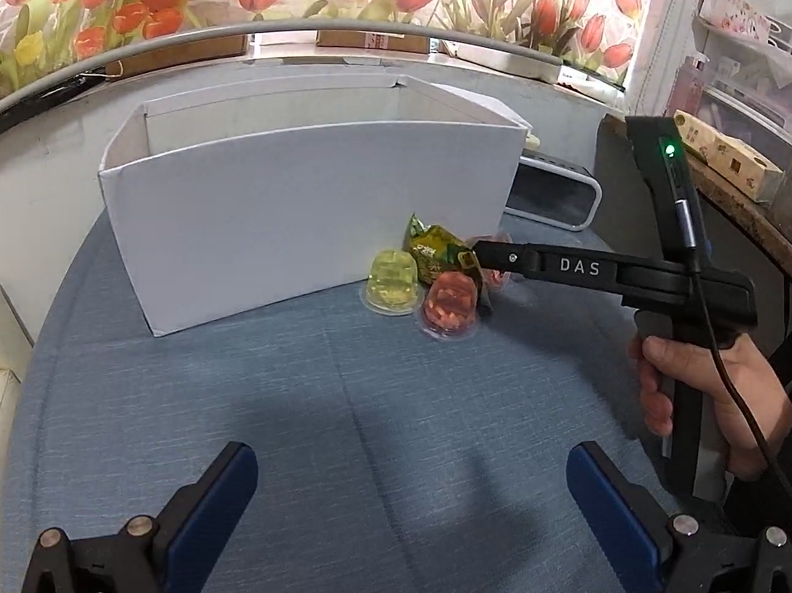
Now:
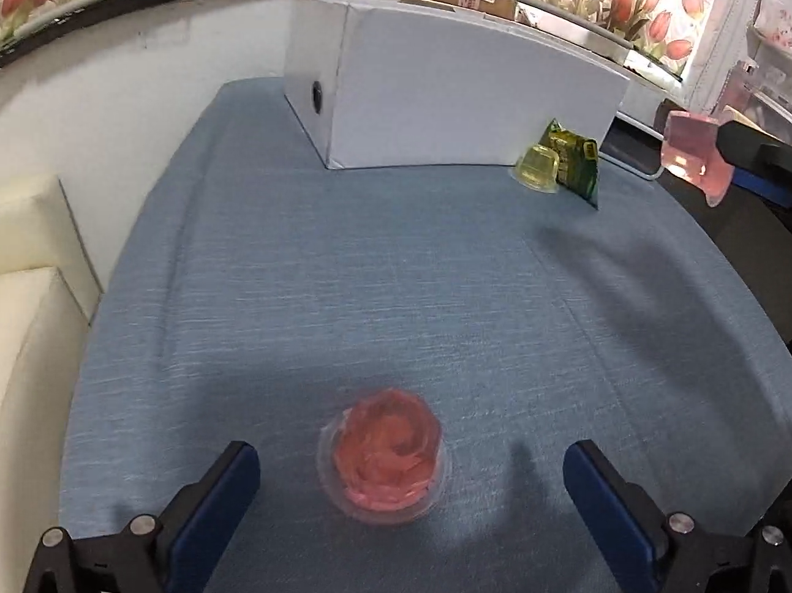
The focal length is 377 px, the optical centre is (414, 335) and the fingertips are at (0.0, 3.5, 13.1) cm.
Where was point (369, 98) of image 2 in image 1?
[161, 264]
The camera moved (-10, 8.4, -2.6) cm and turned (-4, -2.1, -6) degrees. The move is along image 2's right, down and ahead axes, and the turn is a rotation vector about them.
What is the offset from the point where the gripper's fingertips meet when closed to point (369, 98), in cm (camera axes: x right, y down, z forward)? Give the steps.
In image 1: (161, 264)
Lens distortion: too large to triangulate
Estimated depth: about 20.4 cm
Right of the camera: about -2.9 cm
Down from the camera: about -15.1 cm
Offset = (right, down, depth) - fingertips = (-2.9, -15.1, 20.4) - (0.0, 3.5, 13.1) = (-2.9, -18.6, 7.3) cm
Would the fingertips close on that exact spot? no
